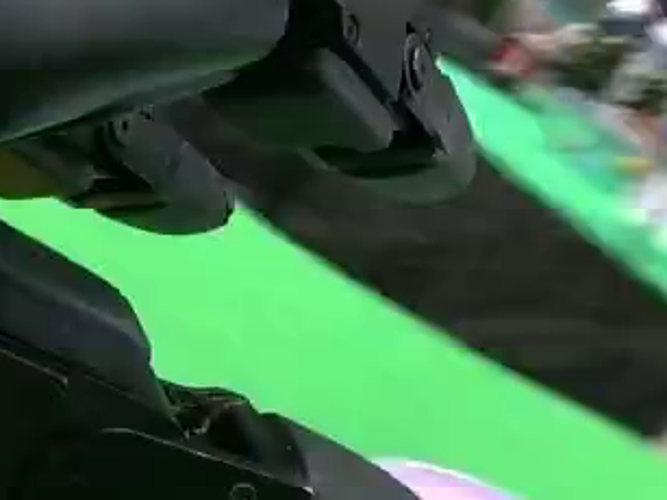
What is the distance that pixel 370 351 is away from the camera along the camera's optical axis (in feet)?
1.71

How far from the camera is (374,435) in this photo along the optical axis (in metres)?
0.44

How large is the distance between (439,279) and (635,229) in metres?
0.24

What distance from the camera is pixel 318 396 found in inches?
17.28

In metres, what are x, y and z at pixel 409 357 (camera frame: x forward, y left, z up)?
(0.547, -0.048, -0.069)

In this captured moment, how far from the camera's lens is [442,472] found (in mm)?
387

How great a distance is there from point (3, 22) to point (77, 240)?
397mm

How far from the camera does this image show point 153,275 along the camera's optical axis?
0.46 meters

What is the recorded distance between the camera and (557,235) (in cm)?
103.4

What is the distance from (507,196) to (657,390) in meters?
0.32

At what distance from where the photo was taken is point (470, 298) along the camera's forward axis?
1.07 meters

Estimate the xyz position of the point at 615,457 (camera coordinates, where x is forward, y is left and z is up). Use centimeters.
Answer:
(59.1, -19.4, -14.4)

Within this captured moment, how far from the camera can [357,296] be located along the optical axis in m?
0.59

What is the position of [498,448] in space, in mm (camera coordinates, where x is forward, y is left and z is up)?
(502, -97, -117)

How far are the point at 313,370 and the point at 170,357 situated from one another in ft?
0.31

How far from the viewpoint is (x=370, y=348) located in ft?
1.72

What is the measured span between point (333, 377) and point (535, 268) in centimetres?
63.2

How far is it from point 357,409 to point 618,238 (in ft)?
2.20
